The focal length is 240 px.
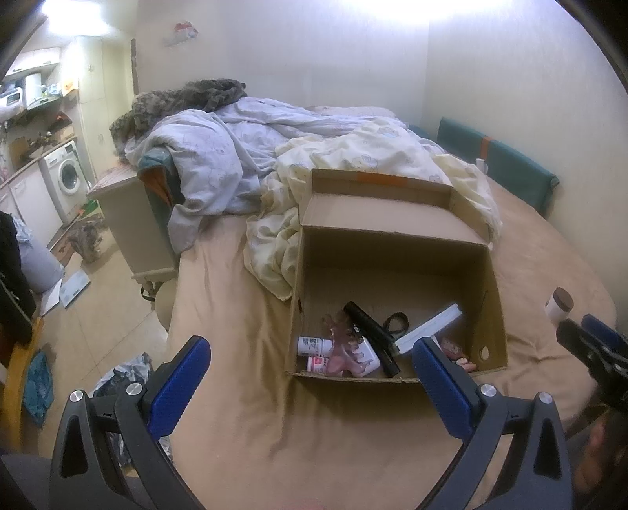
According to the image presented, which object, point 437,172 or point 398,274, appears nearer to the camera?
point 398,274

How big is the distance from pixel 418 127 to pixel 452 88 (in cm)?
50.7

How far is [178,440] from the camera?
0.223 metres

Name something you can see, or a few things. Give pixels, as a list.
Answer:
- jar (559, 305)

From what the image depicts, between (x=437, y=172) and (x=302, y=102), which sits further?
(x=302, y=102)

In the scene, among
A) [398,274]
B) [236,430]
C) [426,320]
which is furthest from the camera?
[398,274]

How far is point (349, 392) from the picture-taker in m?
0.293

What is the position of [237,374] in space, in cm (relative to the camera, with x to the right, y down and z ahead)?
(-10.4, 15.0, 30.6)

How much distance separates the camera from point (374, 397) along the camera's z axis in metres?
0.286

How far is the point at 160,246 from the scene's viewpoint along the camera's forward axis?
0.807 m

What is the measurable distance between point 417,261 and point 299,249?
19.5 centimetres

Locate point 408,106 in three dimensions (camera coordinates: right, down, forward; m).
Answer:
(0.784, -1.285, 1.515)

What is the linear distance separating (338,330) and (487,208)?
0.488 meters

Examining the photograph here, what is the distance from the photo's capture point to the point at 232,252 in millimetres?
497

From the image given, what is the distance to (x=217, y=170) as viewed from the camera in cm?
48.1

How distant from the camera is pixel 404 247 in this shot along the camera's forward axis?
32.9 centimetres

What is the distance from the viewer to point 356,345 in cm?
32.1

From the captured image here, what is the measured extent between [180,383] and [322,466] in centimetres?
25.1
